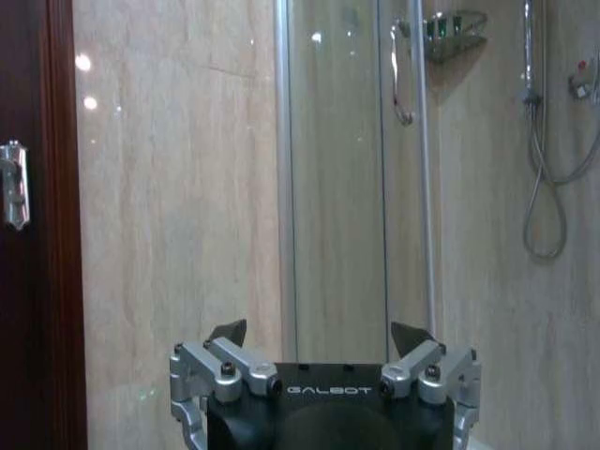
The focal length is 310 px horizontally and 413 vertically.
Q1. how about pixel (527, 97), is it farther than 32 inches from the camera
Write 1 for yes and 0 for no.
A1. 1

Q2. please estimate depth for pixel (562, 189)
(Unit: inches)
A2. 40.7 inches

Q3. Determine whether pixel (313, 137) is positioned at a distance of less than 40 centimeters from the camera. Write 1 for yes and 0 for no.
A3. 0

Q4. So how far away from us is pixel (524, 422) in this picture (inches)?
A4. 44.4 inches

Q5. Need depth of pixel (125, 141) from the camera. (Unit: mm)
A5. 715 millimeters

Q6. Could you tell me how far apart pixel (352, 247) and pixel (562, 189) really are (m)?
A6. 0.843 meters

